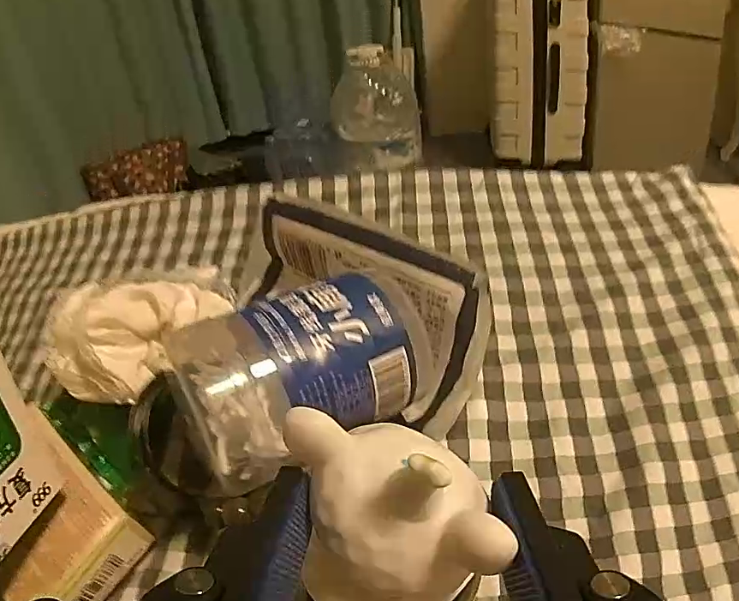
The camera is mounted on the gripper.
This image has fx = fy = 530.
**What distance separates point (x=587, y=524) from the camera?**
Approx. 17.7 centimeters.

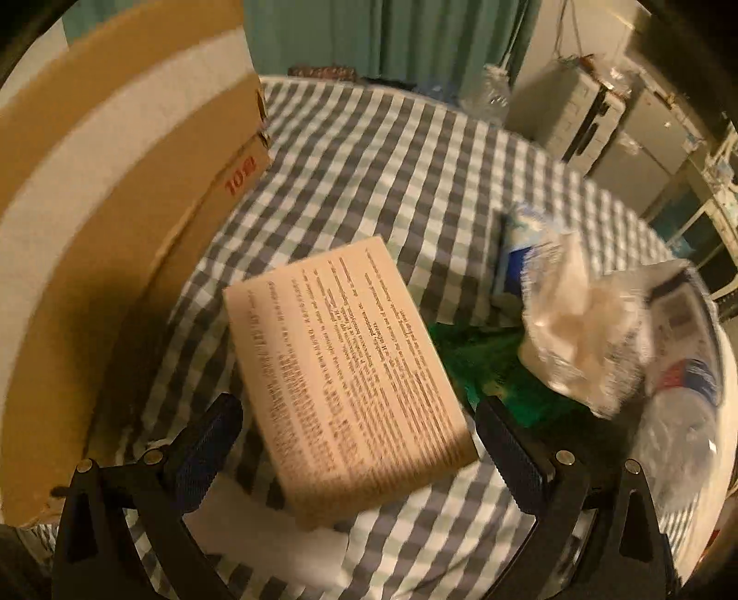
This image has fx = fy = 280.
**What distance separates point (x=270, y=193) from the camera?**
Approx. 17.2 centimeters.

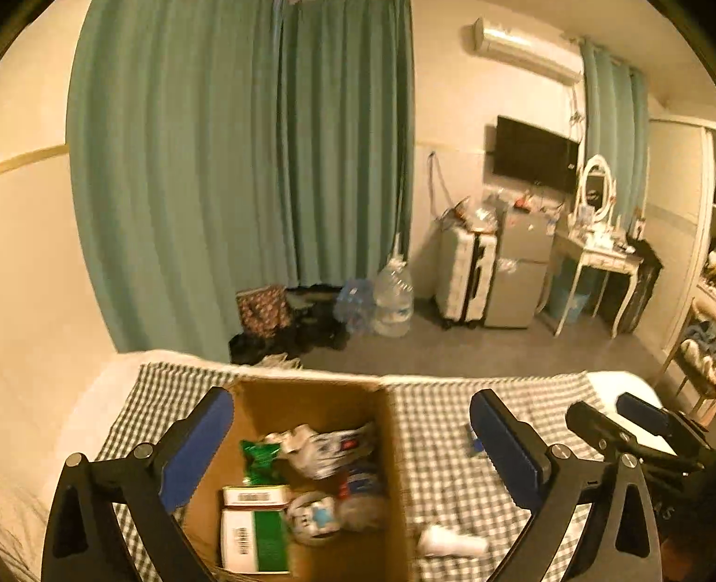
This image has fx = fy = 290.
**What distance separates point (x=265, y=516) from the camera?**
Approx. 24.0 centimeters.

